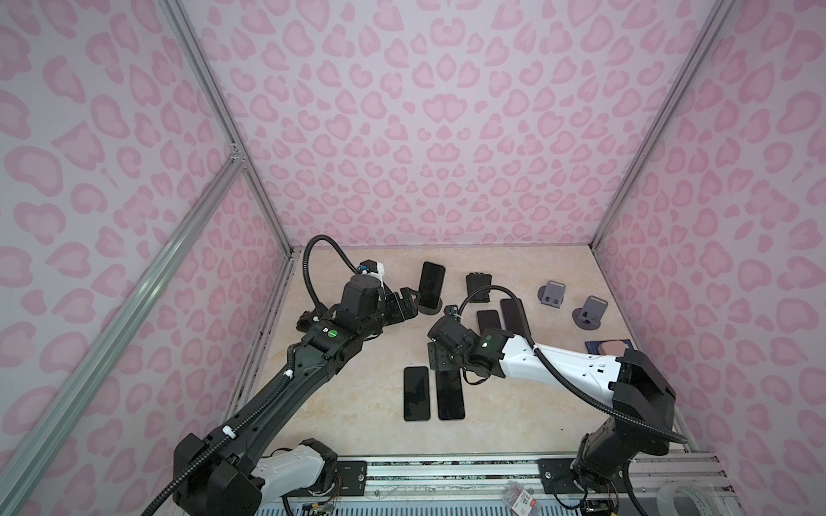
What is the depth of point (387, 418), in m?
0.838
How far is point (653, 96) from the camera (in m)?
0.861
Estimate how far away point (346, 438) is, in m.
0.808
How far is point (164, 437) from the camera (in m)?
0.693
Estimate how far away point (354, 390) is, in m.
0.885
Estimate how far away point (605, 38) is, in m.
0.770
